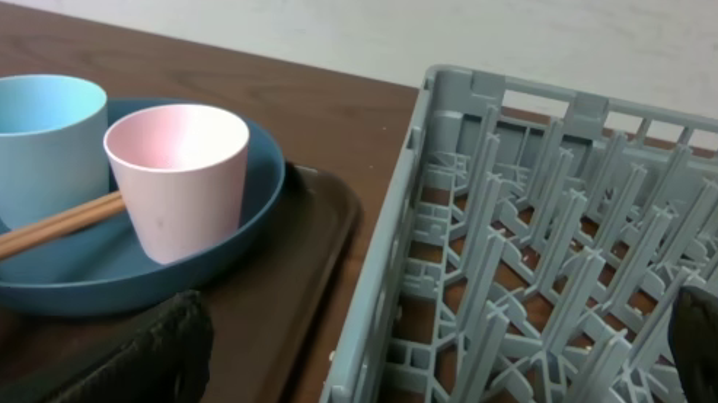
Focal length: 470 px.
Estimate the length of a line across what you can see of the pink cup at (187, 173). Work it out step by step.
Physical span ≈ 6.9 cm
Endpoints: (124, 197), (247, 152)
Span in the image = √((247 − 124)² + (197 − 152)²) = 131 px
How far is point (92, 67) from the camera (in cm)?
52.6
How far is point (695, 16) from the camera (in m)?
0.543
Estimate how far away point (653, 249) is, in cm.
30.0
